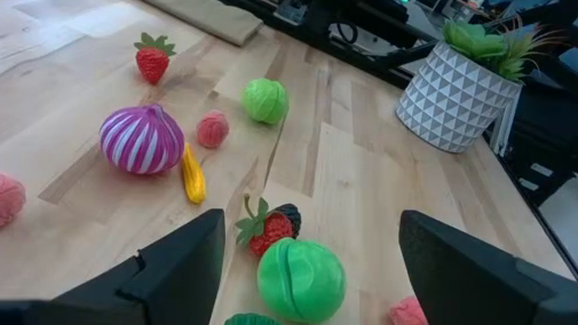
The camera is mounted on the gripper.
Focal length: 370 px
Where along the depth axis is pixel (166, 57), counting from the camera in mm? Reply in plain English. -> About 371 mm from the camera.
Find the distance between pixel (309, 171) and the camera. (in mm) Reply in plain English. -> 376 mm or so.
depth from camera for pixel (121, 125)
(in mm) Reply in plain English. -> Looks like 248 mm.
